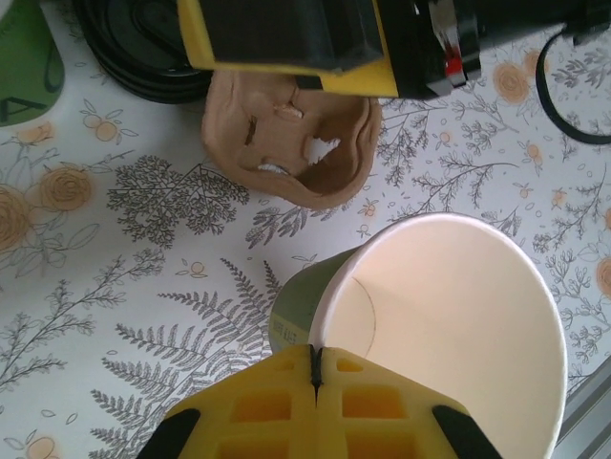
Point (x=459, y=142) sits 31.1cm from the camera.
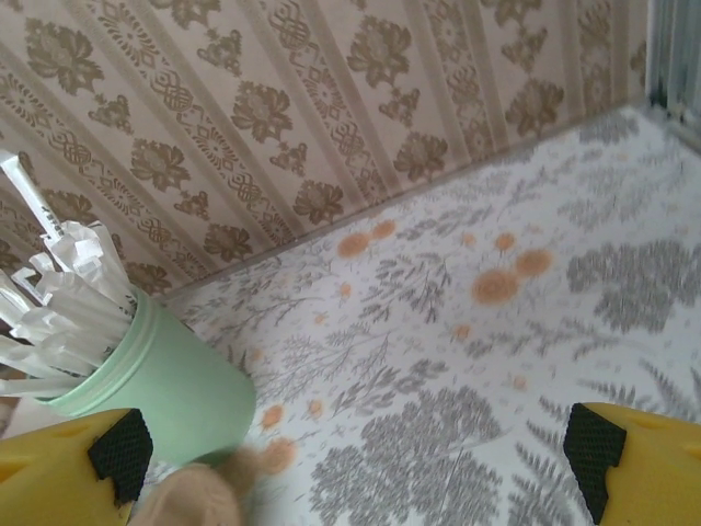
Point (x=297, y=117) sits 48.0cm from the camera.
